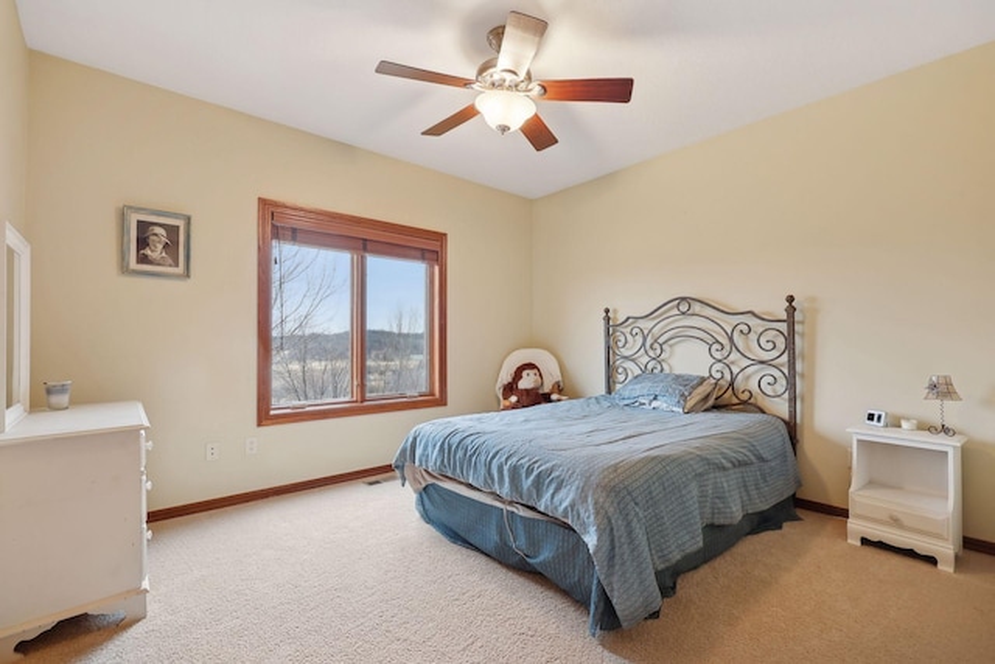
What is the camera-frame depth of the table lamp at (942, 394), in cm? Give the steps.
Opposite edges: (946, 374), (937, 434)
Physical size across the line of sight ≈ 30.1 cm
Size in pixels = sqrt((946 - 937)^2 + (434 - 374)^2) = 61 px
Focal length ≈ 450 px
Depth = focal length * physical size / size in pixels = 450 * 30.1 / 61 = 222.0 cm
